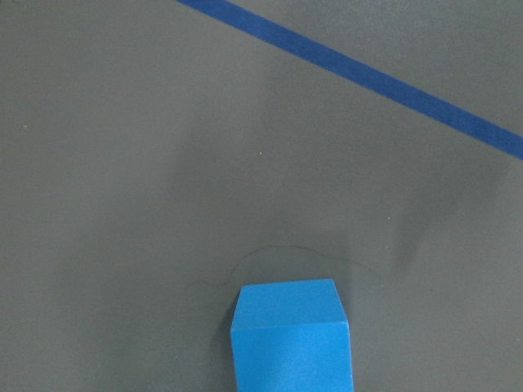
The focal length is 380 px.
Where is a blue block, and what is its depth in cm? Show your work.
Pixel: (289, 330)
Edge pixels: (232, 343), (348, 334)
Apparent size = √((348 − 232)² + (343 − 334)²) = 116 px
True size ≈ 4.9 cm
Depth = focal length × true size / apparent size = 380 × 4.9 / 116 = 16.1 cm
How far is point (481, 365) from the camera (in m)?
0.212
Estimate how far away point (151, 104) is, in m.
0.199
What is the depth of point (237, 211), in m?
0.205
